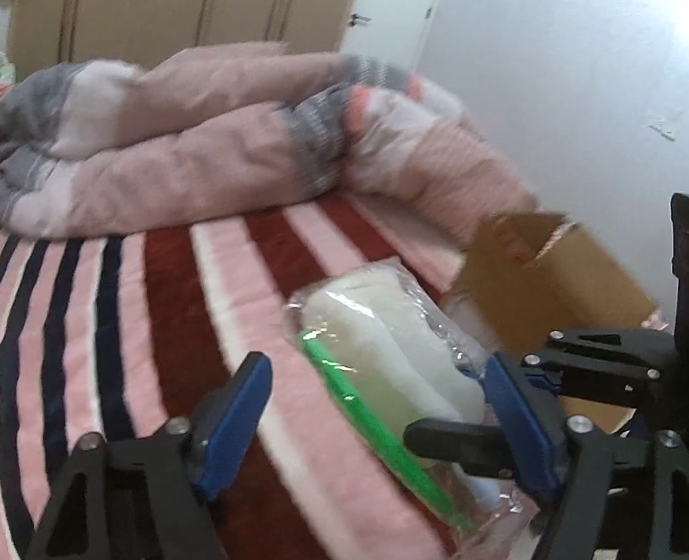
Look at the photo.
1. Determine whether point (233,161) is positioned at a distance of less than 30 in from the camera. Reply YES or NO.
YES
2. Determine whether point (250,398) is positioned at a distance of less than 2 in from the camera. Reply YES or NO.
NO
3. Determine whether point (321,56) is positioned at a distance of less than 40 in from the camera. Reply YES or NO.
YES
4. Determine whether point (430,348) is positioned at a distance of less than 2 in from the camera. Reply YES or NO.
NO
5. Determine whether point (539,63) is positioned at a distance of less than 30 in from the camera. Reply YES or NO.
NO
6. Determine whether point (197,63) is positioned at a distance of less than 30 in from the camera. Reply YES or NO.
YES
